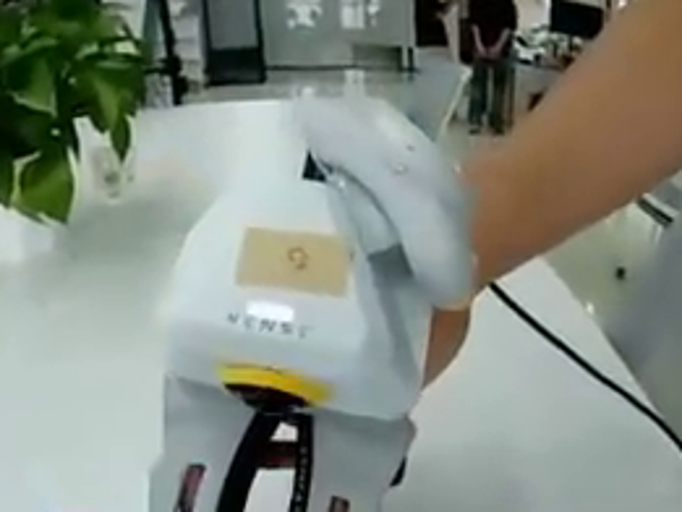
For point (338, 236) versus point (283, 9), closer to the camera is point (338, 236).
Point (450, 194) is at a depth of 0.130 m.
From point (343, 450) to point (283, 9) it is 6.304 m.
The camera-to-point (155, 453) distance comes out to 0.308 m.
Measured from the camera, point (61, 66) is 0.486 m away.
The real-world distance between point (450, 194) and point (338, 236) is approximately 0.029 m.
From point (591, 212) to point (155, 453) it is 0.279 m.
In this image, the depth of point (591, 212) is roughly 0.237 m.
